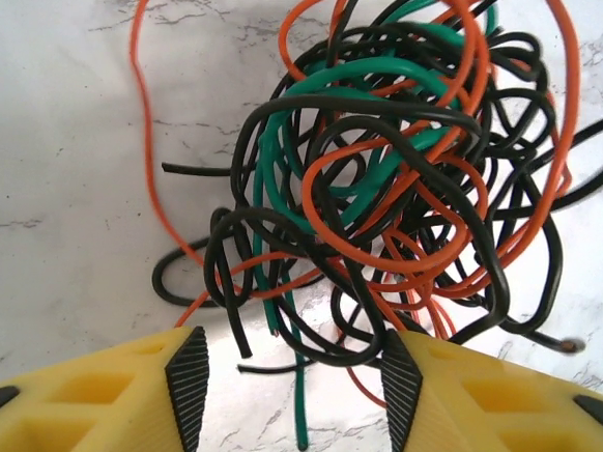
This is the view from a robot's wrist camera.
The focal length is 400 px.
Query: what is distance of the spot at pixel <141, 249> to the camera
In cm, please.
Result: 12 cm
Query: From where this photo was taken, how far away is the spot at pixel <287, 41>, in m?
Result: 0.13 m
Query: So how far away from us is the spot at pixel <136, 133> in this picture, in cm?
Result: 11 cm
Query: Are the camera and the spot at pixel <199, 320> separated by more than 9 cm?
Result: yep
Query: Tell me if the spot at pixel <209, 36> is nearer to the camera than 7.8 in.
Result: yep
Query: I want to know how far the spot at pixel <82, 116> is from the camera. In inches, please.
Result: 4 in
